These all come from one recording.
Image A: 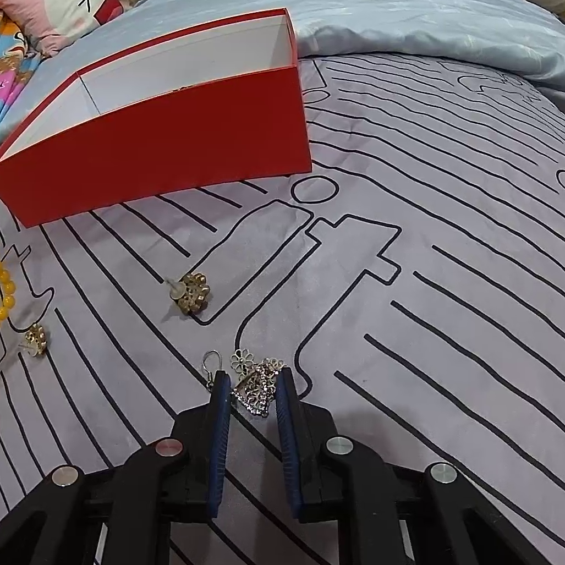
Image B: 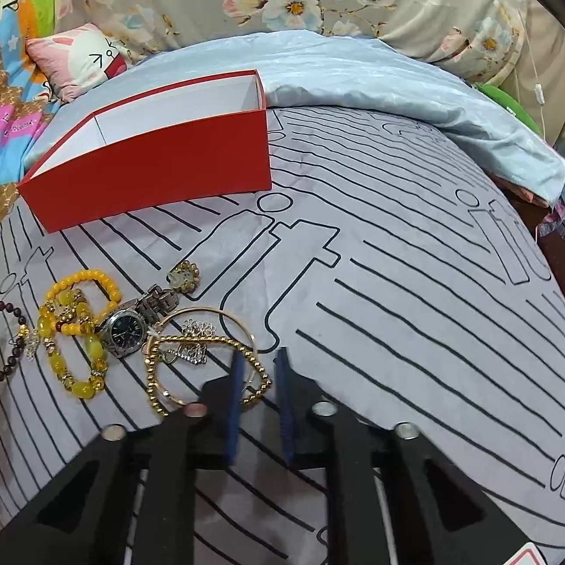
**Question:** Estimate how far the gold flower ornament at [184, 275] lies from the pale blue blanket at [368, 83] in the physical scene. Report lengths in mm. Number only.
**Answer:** 410

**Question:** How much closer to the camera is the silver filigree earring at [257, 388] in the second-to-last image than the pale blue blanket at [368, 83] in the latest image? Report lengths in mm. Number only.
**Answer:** 172

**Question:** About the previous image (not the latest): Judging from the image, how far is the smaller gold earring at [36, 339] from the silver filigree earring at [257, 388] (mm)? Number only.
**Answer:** 128

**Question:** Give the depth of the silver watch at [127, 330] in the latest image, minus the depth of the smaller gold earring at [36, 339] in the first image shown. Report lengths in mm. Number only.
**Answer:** -28

